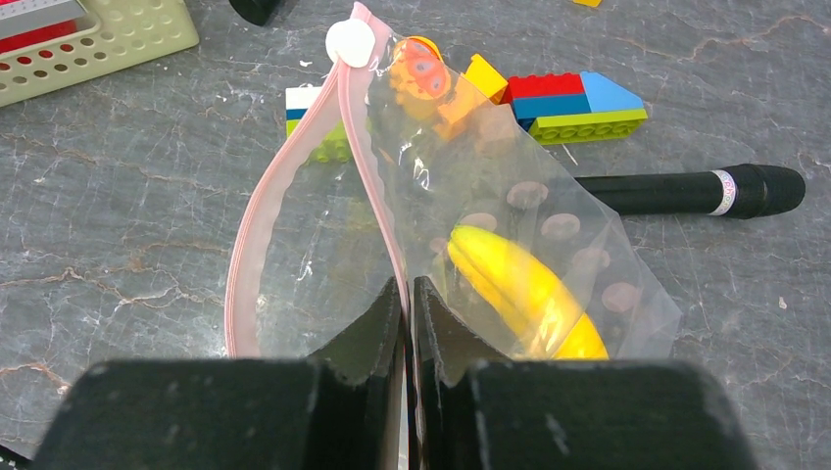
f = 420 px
Suppose a cable pulls the banana at (519,288) and the white slider at (349,44) toward the lens at the same speed. Does the banana at (519,288) arrive first?
No.
From the camera, which is not to the right of the other, the white slider at (349,44) or the banana at (519,288)?
The white slider.
If an outpainting tool extended the scene outward past the white slider at (349,44), away from the banana at (519,288), which border would grow, left or right?
Left.
